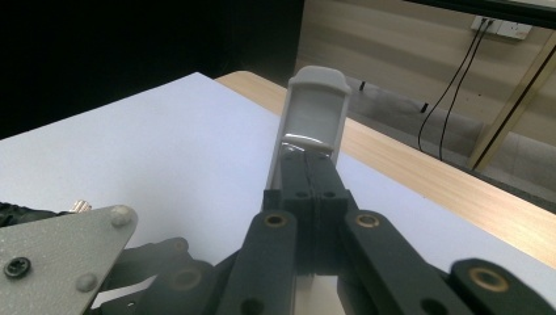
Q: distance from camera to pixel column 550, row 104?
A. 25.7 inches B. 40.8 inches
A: B
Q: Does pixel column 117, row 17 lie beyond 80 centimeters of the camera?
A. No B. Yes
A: A
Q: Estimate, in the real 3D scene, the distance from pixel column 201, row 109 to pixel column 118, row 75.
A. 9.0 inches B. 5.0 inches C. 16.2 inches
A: C
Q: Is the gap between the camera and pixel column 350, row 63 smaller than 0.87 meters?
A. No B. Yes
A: A
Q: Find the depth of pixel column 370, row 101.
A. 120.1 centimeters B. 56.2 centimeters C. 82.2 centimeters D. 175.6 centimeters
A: D
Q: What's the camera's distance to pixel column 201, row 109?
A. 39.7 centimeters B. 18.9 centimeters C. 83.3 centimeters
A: A
